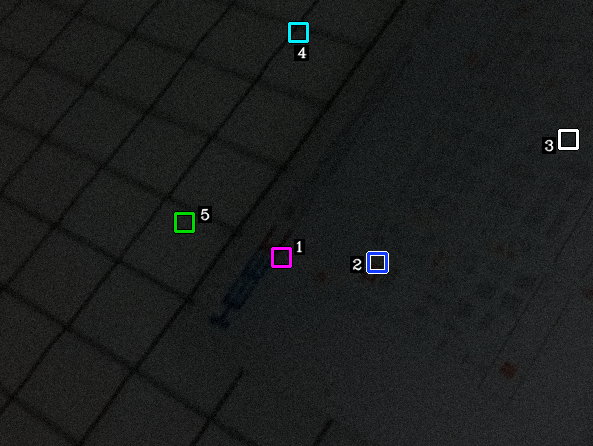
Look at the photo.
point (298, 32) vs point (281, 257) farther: Point (298, 32)
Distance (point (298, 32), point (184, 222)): 0.121m
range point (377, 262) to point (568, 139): 0.099m
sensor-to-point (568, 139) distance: 0.439m
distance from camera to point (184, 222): 0.501m
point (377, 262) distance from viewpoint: 0.441m
